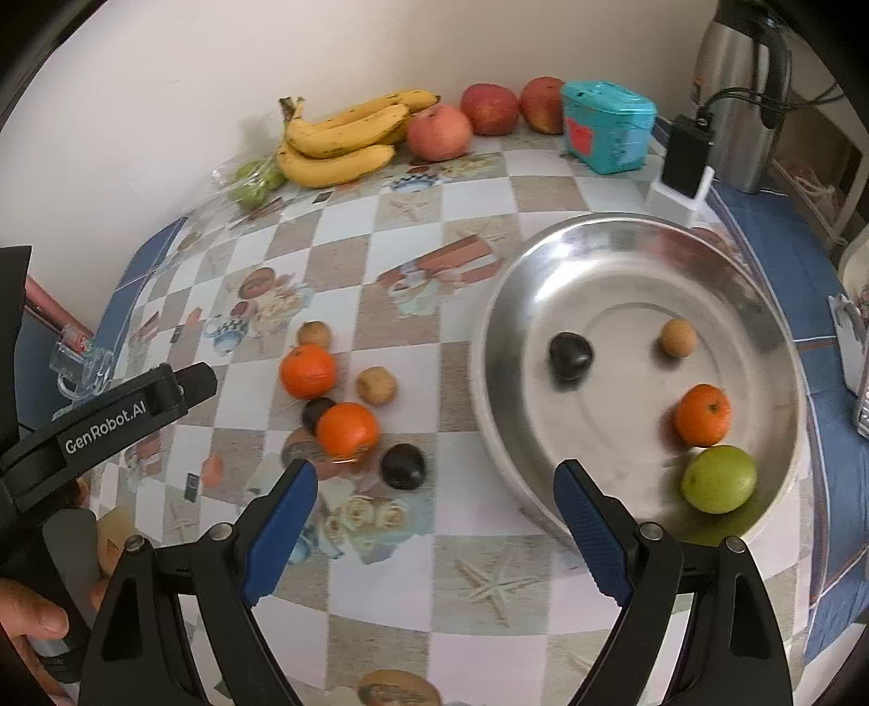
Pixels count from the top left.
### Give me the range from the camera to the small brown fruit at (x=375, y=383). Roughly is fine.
The small brown fruit at (x=375, y=383) sits about 8 in away.

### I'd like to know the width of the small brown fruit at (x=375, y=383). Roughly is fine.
Roughly 1 in.

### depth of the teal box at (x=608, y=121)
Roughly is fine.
Roughly 8 in from the viewpoint.

